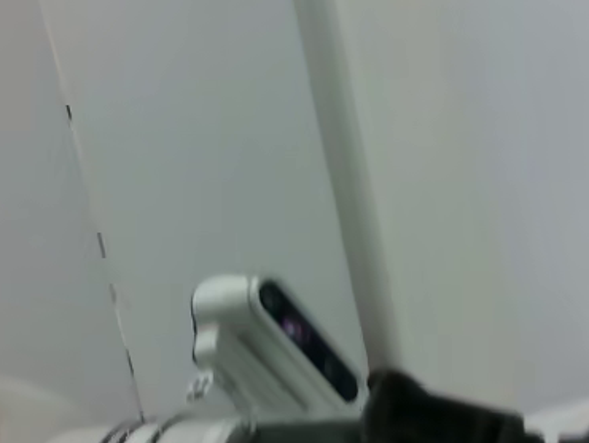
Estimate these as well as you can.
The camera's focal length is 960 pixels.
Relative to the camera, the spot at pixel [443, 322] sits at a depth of 1185 millimetres.
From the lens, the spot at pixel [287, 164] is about 1383 millimetres away.
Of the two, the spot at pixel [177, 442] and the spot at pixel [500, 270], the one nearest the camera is the spot at pixel [177, 442].
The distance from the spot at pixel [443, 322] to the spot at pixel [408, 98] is 280 millimetres.
